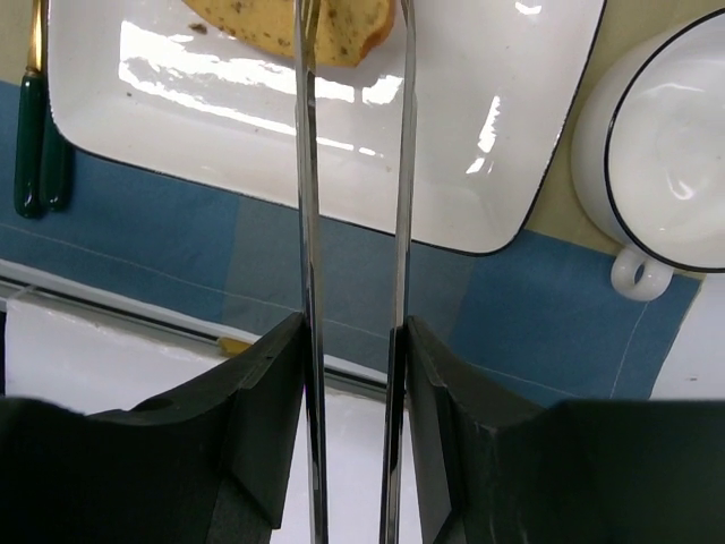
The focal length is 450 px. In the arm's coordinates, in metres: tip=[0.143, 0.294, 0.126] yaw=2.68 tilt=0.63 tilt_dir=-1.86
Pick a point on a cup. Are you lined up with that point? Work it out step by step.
Cup: at (668, 149)
Going straight down, the gripper lands at: (387, 256)
Error right in the image ≈ 0.139 m
Error up in the image ≈ 0.058 m
Image right, in the arm's axes = (cos(yaw), sin(yaw)) = (cos(2.68), sin(2.68)) = (-0.895, 0.445)
Image up, in the arm's axes = (-sin(yaw), cos(yaw)) = (-0.445, -0.895)
Move = error right · image right + error up · image up = 0.139 · (-0.895, 0.445) + 0.058 · (-0.445, -0.895) = (-0.150, 0.010) m
Target = tip + move = (0.143, 0.294) + (-0.150, 0.010) = (-0.007, 0.304) m
Distance to move = √((-0.150)² + 0.010²) = 0.150 m
Lined up (within 0.02 m)? 0.150 ≥ 0.02, so no
